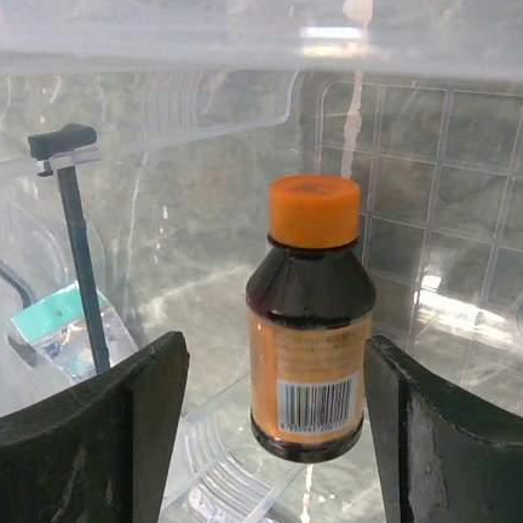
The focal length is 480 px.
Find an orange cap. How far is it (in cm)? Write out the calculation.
Location: (315, 207)
Edges: (270, 211), (358, 211)
Apparent span = 358 - 270 = 88 px
True span ≈ 2.8 cm
Depth = focal length × true span / apparent span = 480 × 2.8 / 88 = 15.3 cm
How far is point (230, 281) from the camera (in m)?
0.23
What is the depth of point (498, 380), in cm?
16.4
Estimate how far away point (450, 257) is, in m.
0.16
